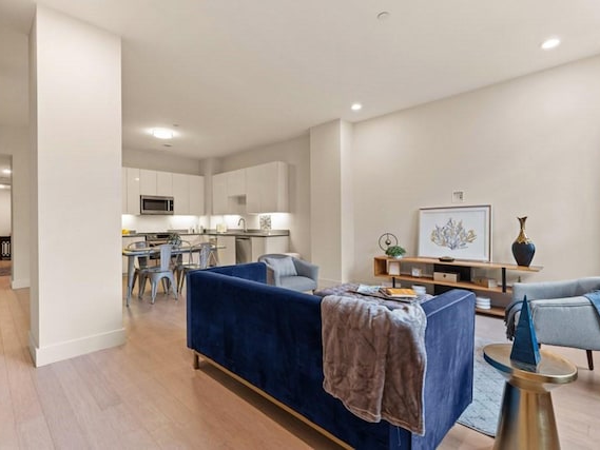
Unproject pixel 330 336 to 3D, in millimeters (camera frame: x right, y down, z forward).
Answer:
(141, 522, 1463)

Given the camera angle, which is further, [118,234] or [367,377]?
[118,234]

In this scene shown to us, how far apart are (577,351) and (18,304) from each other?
22.2 ft

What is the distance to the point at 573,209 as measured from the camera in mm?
3599

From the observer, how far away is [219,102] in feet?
15.0

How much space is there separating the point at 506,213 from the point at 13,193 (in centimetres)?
783

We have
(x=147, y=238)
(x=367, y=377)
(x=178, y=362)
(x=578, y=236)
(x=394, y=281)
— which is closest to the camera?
(x=367, y=377)

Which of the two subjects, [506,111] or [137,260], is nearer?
[506,111]

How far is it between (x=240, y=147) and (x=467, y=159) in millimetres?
4772

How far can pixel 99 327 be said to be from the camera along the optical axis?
2.78m

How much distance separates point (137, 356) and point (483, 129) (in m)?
4.79

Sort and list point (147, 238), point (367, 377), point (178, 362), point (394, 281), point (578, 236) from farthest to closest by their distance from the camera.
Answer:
point (147, 238)
point (394, 281)
point (578, 236)
point (178, 362)
point (367, 377)

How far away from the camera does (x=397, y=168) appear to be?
507cm

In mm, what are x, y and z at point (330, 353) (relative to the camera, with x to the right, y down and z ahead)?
(141, 600, 1460)

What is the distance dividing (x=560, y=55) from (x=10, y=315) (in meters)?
7.12

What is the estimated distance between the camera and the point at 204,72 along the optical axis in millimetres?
3646

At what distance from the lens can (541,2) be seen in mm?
2607

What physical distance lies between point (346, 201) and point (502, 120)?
246cm

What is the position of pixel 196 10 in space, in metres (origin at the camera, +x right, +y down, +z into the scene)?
(-0.86, -1.78, 2.56)

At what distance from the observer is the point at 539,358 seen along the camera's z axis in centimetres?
147

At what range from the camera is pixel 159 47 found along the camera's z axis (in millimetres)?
3100

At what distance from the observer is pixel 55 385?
2.22m
